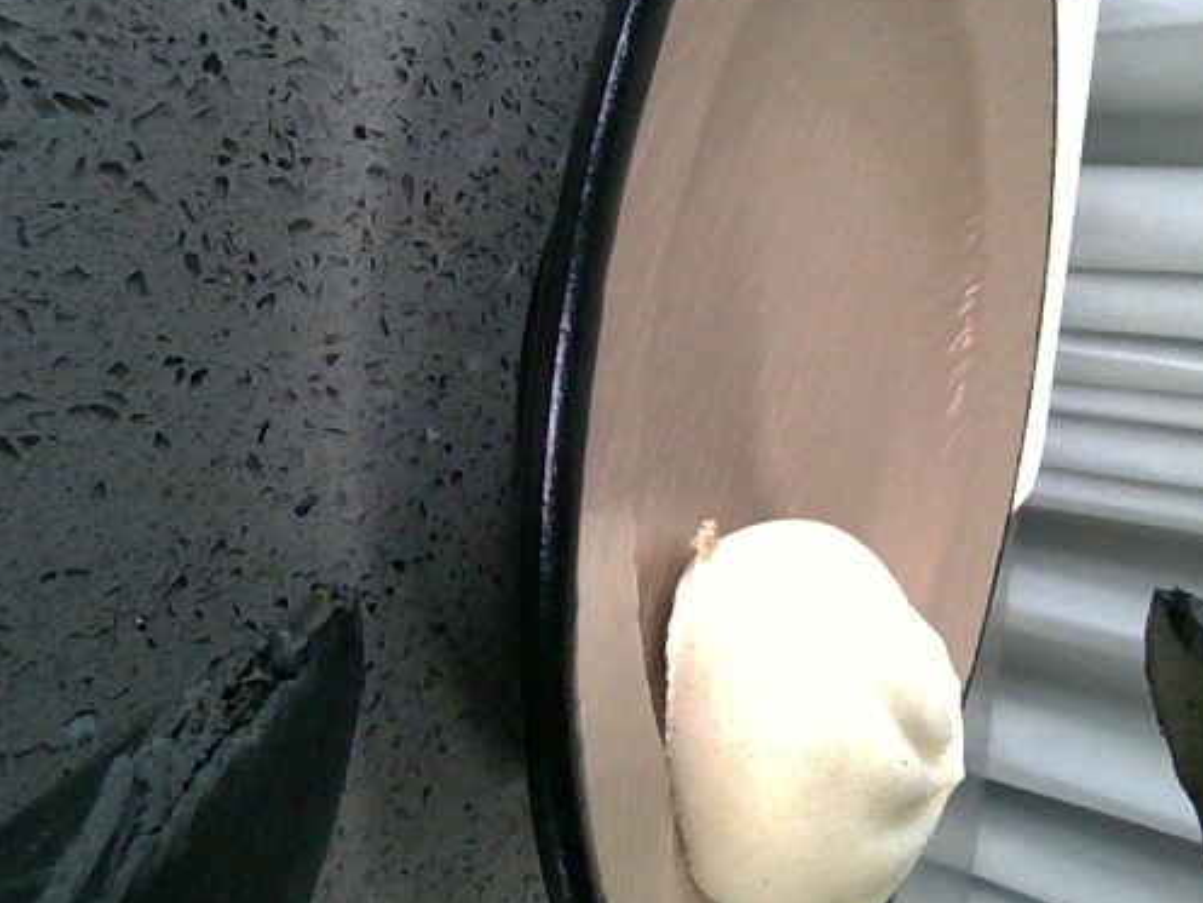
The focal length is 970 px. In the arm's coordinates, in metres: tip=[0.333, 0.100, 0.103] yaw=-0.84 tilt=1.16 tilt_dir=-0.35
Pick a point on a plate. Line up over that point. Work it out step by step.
Plate: pixel (826, 221)
Going straight down, the gripper lands at: (356, 557)
Offset right in the image ≈ 0.104 m
Offset up in the image ≈ 0.053 m
Image right, in the arm's axes = (cos(yaw), sin(yaw)) = (cos(-0.84), sin(-0.84)) = (0.667, -0.745)
Image up, in the arm's axes = (-sin(yaw), cos(yaw)) = (0.745, 0.667)
Move = offset right × image right + offset up × image up = 0.104 × (0.667, -0.745) + 0.053 × (0.745, 0.667) = (0.109, -0.042) m
Goal = tip + move = (0.333, 0.100) + (0.109, -0.042) = (0.442, 0.058) m
Distance to move = √(0.109² + (-0.042)²) = 0.117 m
Lined up before the move (within 0.02 m)? 0.117 ≥ 0.02, so no
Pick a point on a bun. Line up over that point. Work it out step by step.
Bun: pixel (814, 717)
Going straight down, the gripper lands at: (356, 557)
Offset right in the image ≈ 0.026 m
Offset up in the image ≈ -0.019 m
Image right, in the arm's axes = (cos(yaw), sin(yaw)) = (cos(-0.84), sin(-0.84)) = (0.667, -0.745)
Image up, in the arm's axes = (-sin(yaw), cos(yaw)) = (0.745, 0.667)
Move = offset right × image right + offset up × image up = 0.026 × (0.667, -0.745) + (-0.019) × (0.745, 0.667) = (0.003, -0.032) m
Goal = tip + move = (0.333, 0.100) + (0.003, -0.032) = (0.336, 0.068) m
Distance to move = √(0.003² + (-0.032)²) = 0.032 m
Lined up before the move (within 0.02 m)? 0.032 ≥ 0.02, so no
